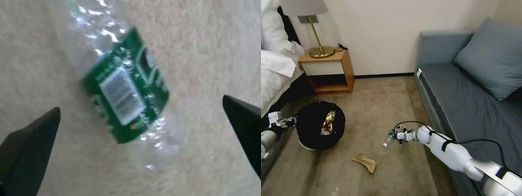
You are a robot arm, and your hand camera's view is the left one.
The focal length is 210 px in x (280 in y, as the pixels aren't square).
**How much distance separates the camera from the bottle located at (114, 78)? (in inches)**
5.9 inches

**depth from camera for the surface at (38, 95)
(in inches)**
6.7 inches

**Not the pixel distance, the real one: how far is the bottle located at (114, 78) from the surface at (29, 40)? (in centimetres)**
7.7 centimetres

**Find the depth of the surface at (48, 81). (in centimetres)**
17.4 centimetres

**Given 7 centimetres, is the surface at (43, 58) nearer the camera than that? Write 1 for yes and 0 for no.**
0

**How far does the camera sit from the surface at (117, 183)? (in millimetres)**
218 millimetres

